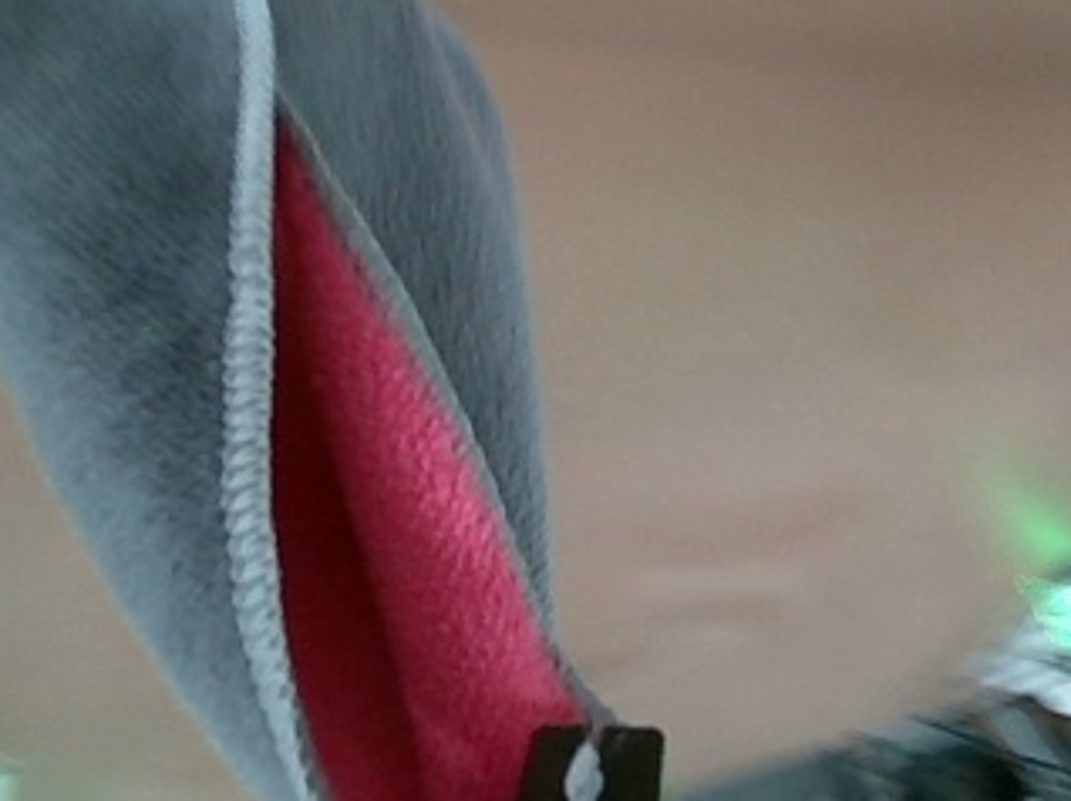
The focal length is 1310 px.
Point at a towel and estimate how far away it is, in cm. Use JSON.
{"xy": [200, 156], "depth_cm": 23.3}
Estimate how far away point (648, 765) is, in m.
0.151
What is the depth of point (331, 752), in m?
0.186
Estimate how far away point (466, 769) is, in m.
0.169
